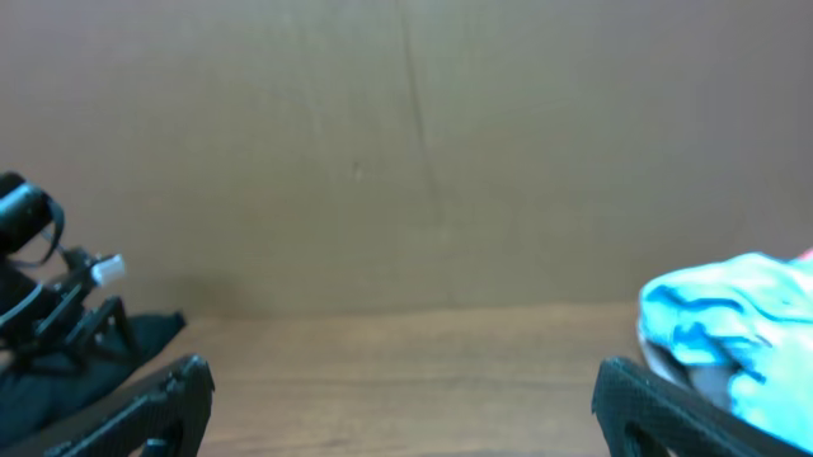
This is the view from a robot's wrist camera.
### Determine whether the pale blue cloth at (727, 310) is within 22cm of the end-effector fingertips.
No.

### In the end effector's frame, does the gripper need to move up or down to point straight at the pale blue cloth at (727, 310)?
Down.

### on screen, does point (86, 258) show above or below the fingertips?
Above.

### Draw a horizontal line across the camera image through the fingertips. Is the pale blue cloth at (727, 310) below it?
No.

